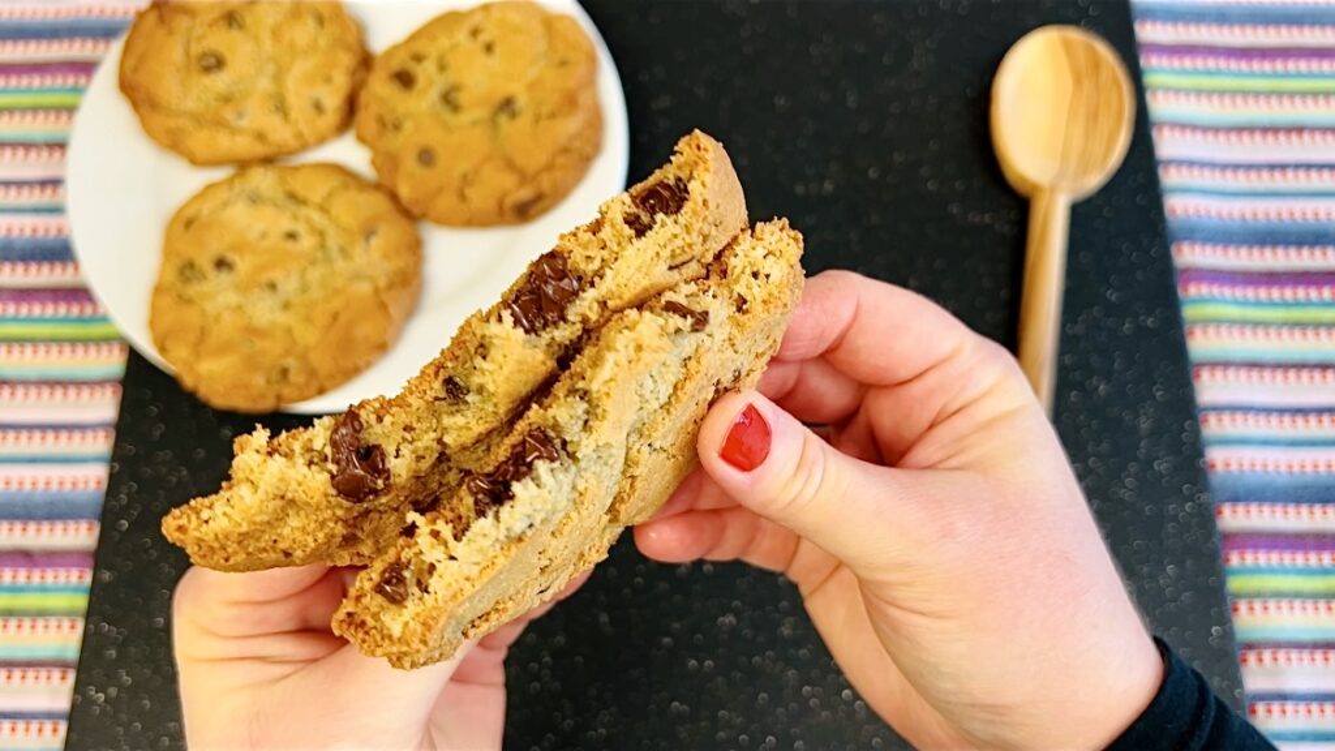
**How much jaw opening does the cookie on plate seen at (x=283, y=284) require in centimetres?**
10.3 centimeters

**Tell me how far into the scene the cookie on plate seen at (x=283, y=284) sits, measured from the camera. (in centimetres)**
53.0 centimeters

